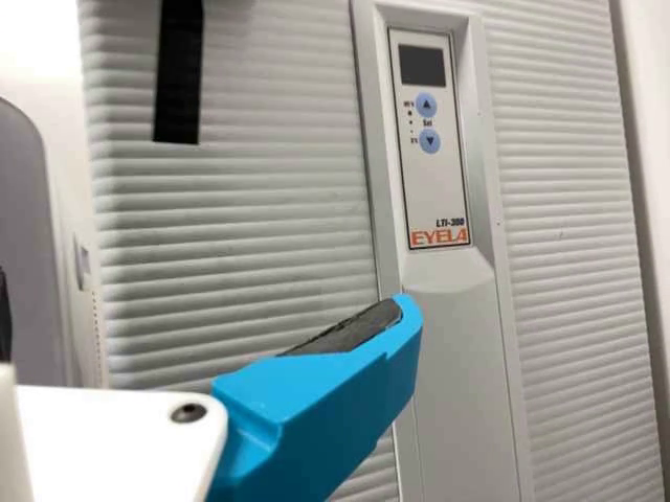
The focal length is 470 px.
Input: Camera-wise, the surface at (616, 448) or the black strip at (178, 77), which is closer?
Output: The black strip at (178, 77) is the nearer one.
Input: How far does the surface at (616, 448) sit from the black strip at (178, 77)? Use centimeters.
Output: Around 22.0 centimeters.
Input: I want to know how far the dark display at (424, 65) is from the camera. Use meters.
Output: The depth is 0.184 meters.
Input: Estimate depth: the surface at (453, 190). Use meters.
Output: About 0.184 meters from the camera.
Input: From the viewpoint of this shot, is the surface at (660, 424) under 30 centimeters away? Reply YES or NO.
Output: YES.
